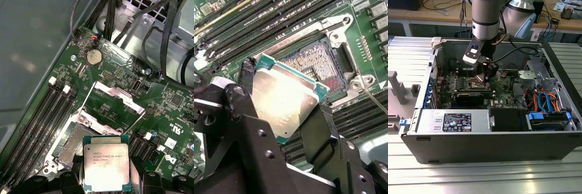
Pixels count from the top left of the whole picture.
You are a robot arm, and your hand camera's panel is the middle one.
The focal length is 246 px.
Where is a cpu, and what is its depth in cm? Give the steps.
Position in the image: (285, 94)
Opposite edges: (254, 72), (306, 117)
Span in pixels = √((306 - 254)² + (117 - 72)²) = 69 px
True span ≈ 4.0 cm
Depth = focal length · true span / span in pixels = 246 · 4.0 / 69 = 14.3 cm
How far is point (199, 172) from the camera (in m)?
0.280
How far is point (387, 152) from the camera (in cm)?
22.4
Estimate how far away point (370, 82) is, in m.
0.206
